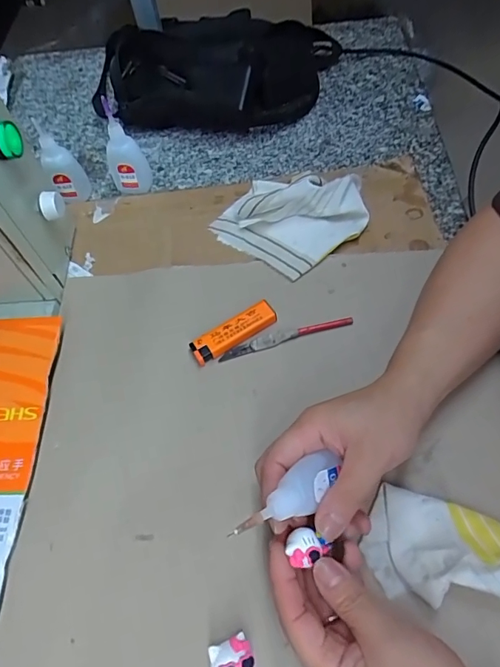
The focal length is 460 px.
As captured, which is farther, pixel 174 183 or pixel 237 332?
pixel 174 183

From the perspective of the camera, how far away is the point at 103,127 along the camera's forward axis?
2.005 ft

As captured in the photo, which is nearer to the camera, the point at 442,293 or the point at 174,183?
the point at 442,293

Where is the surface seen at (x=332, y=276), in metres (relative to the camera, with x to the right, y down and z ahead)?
(0.079, -0.054, 0.438)

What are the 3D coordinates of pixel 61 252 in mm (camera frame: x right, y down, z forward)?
(-195, -84, 474)

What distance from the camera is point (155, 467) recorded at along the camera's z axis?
0.367m

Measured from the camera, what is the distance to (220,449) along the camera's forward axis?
1.214 feet

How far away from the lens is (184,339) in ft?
1.384

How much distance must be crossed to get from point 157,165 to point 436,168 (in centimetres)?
32.9

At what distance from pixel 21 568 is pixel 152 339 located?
0.665ft

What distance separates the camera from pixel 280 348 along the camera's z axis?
0.405 meters

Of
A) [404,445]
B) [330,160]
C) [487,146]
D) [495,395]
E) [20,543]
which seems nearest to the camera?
[404,445]

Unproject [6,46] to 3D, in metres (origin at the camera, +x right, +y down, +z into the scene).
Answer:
(-1.093, -1.285, 2.056)

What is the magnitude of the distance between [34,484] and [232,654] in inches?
7.58

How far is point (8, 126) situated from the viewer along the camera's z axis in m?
0.361

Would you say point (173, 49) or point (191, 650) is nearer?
point (191, 650)

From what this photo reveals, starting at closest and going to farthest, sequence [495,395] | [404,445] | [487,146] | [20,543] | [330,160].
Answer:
[404,445] < [20,543] < [495,395] < [487,146] < [330,160]

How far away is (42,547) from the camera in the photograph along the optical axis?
33.5 centimetres

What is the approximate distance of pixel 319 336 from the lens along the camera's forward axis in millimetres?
407

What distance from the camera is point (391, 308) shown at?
0.411m

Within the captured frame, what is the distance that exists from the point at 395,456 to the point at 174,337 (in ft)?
0.736

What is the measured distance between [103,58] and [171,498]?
2.247ft

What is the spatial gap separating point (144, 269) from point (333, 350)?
21.1cm
